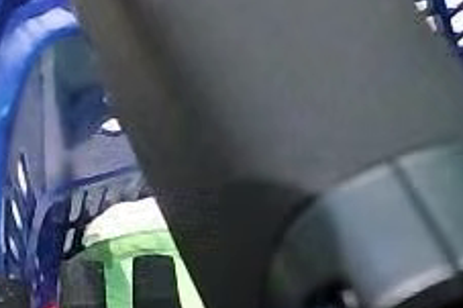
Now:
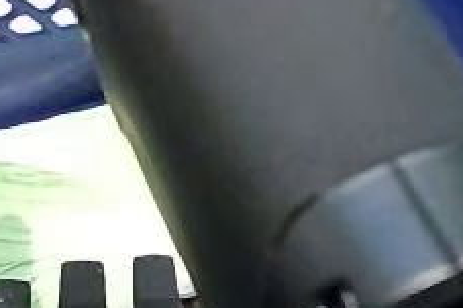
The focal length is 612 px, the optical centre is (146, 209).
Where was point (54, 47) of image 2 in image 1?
hidden
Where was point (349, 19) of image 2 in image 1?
on the gripper
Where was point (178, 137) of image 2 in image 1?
on the gripper
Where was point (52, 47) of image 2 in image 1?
hidden
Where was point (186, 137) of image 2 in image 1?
on the gripper
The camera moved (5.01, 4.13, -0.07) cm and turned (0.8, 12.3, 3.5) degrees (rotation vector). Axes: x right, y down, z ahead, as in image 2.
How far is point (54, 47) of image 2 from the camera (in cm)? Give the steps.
In image 1: hidden, so can't triangulate
Estimated depth ≈ 38.4 cm
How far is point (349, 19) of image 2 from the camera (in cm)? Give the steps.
In image 1: it moves with the camera, so can't triangulate
Estimated depth ≈ 6.2 cm
